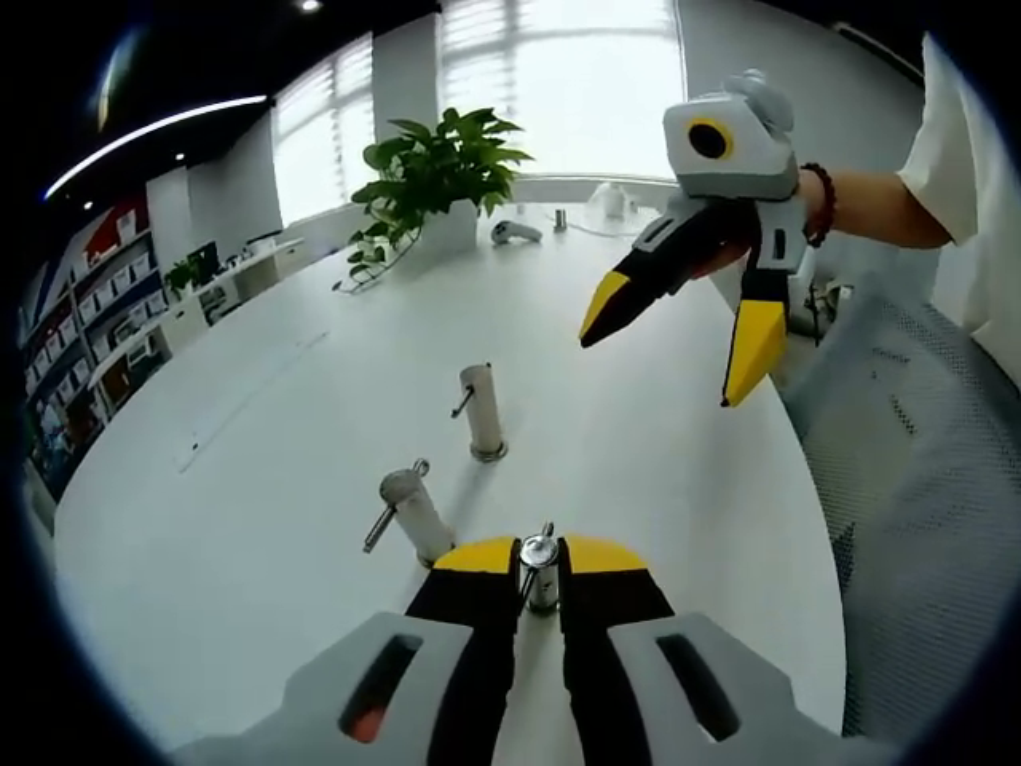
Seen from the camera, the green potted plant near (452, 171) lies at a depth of 58.3 centimetres.
